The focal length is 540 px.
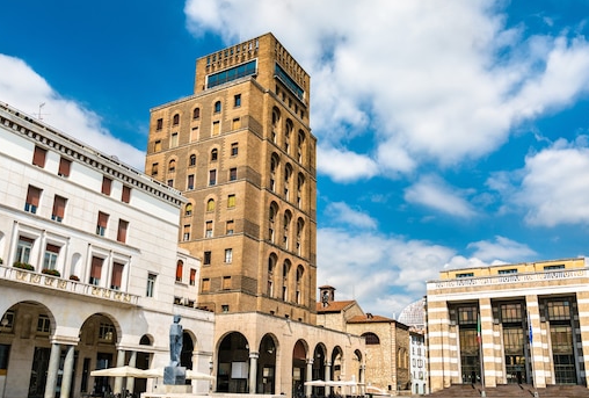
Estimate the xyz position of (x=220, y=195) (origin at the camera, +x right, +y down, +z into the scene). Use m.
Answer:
(-7.91, -0.39, 58.41)

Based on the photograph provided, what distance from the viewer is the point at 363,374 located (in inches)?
2643

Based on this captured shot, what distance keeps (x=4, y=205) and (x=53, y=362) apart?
10316 millimetres

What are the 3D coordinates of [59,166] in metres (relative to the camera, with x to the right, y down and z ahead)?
(-16.49, -2.29, 38.22)

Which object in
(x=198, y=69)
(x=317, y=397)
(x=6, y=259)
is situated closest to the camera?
(x=6, y=259)

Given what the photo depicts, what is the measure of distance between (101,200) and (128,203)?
2.95 metres

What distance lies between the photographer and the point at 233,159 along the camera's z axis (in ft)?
193

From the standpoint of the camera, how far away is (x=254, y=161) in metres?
59.1

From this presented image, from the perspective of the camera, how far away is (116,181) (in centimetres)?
4273

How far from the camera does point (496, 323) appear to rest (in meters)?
75.4

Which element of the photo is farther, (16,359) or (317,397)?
(317,397)

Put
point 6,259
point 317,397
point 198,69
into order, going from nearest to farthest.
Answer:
1. point 6,259
2. point 317,397
3. point 198,69

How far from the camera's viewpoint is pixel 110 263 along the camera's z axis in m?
40.6

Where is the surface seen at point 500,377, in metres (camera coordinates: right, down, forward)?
(27.12, 23.51, 72.10)

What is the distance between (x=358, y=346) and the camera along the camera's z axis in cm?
6756

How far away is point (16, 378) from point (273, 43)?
149ft

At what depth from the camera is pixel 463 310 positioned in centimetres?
7782

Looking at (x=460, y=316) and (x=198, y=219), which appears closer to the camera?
(x=198, y=219)

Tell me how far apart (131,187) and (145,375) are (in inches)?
623

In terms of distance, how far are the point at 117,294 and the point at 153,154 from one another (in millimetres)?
29708

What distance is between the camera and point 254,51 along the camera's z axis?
66.2 metres

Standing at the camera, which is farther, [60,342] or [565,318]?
[565,318]

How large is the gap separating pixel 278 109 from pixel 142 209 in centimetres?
2532
